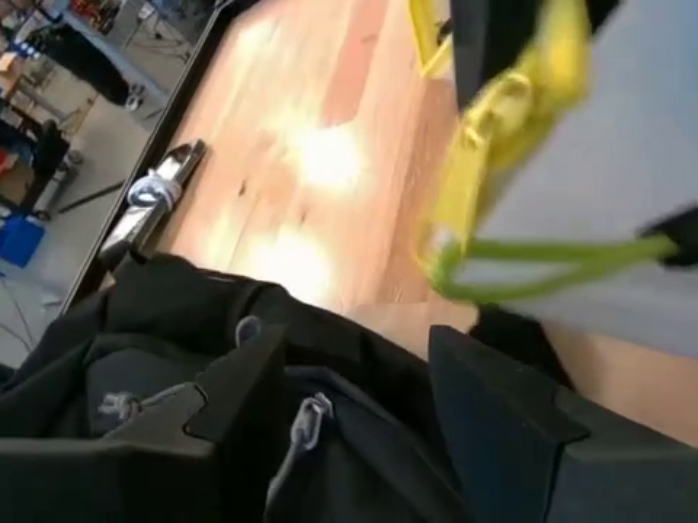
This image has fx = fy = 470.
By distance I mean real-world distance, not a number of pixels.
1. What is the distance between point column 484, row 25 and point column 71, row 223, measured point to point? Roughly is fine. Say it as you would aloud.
Three hundred seventy-nine centimetres
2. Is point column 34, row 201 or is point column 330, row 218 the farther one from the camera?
Point column 34, row 201
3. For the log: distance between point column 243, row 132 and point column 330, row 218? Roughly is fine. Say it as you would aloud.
Twenty-one centimetres
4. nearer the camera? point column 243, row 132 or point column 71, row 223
Point column 243, row 132
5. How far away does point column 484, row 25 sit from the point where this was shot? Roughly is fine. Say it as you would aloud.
Ten centimetres
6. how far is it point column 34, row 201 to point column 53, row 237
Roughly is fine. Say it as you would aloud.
Forty-four centimetres
